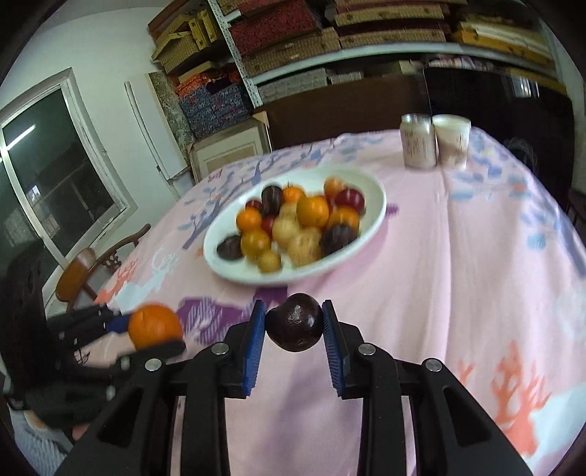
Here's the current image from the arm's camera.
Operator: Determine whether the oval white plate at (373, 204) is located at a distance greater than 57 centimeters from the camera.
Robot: No.
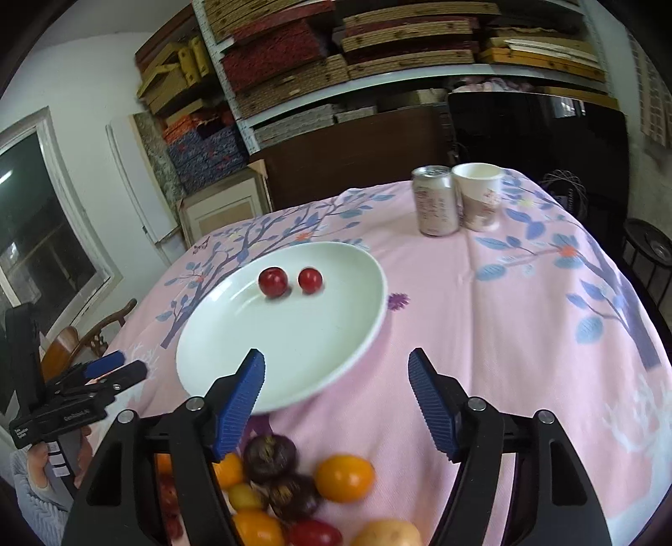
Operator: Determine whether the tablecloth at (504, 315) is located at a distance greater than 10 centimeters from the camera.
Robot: Yes.
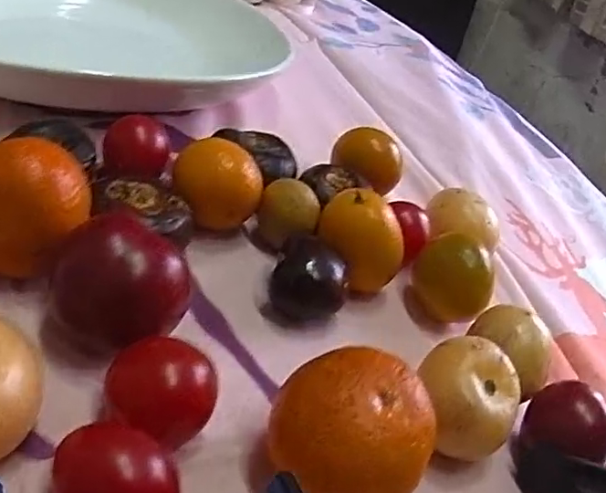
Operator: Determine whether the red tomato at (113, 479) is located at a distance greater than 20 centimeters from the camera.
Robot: No.
